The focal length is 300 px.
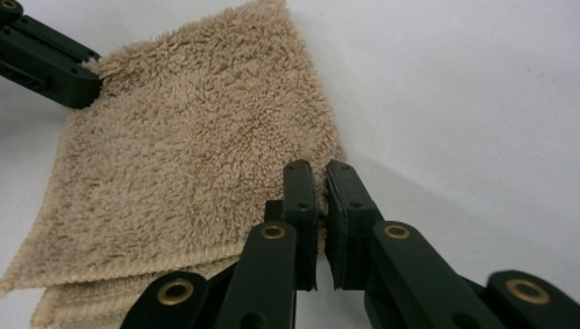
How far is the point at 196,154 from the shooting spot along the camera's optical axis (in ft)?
0.361

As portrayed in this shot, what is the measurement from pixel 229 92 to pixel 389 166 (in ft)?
0.238

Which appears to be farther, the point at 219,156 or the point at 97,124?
the point at 97,124

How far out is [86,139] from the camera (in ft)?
0.433

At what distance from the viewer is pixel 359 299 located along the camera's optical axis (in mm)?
100

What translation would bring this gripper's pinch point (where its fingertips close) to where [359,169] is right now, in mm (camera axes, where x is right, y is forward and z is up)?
(20, 9, 5)

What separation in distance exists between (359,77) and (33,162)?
0.182 meters

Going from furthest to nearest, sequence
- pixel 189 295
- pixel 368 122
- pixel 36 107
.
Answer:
pixel 36 107
pixel 368 122
pixel 189 295

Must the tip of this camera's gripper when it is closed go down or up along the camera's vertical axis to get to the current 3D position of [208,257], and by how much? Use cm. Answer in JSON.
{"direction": "down", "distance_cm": 2.1}

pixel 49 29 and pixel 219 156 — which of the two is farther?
pixel 49 29

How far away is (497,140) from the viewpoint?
0.114 m

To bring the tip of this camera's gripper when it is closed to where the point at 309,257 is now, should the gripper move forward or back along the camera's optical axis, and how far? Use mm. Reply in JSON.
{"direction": "back", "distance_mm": 41}

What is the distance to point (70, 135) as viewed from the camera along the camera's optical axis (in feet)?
0.448

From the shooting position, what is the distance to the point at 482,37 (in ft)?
0.446

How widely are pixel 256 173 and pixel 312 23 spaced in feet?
0.350

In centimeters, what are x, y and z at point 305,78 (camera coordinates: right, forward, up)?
(0.6, 11.8, 3.4)

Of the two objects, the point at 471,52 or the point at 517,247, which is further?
the point at 471,52

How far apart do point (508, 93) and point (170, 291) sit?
14.1 cm

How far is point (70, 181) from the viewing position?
117 mm

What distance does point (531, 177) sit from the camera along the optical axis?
0.347 ft

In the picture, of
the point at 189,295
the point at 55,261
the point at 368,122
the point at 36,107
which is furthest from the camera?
the point at 36,107

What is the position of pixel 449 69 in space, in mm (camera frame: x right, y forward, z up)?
(72, 132, 43)

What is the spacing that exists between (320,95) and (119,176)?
0.274ft

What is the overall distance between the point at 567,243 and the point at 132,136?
16.4 cm

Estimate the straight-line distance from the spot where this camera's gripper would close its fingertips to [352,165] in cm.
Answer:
2.1

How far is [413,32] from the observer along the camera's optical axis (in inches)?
5.75

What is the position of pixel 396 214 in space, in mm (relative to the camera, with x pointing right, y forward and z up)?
(40, 111, -19)
